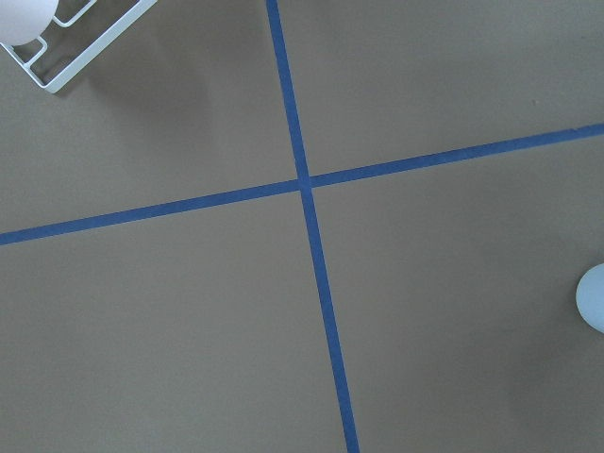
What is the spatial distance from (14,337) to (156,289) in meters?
0.130

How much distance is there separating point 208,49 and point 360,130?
150 millimetres

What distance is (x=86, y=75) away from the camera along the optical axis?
1.256ft

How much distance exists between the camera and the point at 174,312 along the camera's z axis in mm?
374

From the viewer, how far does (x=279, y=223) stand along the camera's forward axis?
37.4 centimetres

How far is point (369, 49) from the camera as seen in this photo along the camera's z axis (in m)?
0.377

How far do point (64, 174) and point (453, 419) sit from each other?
39.1 centimetres

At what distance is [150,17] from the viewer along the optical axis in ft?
1.256

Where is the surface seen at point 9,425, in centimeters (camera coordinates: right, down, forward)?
(-25.2, 16.9, 37.5)

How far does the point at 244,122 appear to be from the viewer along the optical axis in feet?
1.239

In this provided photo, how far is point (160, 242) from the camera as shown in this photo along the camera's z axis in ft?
1.234

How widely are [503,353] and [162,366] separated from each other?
0.939ft

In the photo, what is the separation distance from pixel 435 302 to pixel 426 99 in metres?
0.172

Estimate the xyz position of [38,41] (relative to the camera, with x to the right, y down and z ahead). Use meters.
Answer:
(-0.231, -0.165, 0.382)

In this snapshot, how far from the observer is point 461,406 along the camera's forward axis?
0.365 meters

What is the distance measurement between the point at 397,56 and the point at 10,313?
0.400 metres

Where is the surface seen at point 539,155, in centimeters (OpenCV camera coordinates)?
(20.0, -6.2, 37.0)

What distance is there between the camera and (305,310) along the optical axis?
37.1cm
